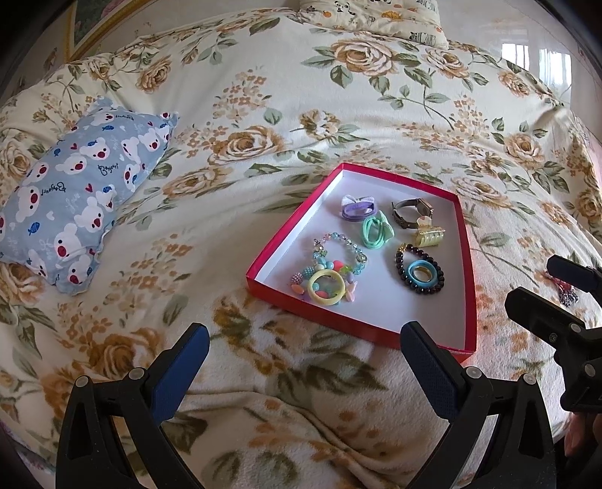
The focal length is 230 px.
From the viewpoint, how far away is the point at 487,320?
0.593 ft

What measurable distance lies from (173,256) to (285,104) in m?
0.44

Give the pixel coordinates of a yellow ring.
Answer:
[326, 289]

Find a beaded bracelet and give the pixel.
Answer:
[339, 249]

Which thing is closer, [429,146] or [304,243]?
[304,243]

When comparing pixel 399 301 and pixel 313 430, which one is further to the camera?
pixel 399 301

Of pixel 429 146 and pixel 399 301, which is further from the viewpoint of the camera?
pixel 429 146

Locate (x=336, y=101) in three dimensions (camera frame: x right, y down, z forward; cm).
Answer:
(7.8, -38.6, 47.7)

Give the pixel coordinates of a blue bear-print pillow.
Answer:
[79,195]

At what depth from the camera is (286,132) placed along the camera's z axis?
501 mm

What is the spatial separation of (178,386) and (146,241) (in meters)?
0.35

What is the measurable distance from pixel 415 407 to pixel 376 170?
0.35 meters

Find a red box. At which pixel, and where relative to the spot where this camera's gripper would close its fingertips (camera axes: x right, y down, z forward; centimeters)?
(467,263), offset (18.7, -2.8, 8.8)

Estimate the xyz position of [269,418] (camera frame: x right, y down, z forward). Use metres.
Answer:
(-0.030, 0.136, 0.160)

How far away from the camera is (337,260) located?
24.0cm

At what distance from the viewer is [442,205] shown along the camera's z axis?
1.064ft

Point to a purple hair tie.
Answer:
(356, 206)

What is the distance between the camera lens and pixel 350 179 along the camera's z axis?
15.23 inches

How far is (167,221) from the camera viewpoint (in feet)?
1.17

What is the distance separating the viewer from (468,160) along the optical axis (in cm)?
45.2

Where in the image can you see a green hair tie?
(376, 232)

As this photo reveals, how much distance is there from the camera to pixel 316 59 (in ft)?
1.37

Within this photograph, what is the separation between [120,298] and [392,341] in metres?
0.35
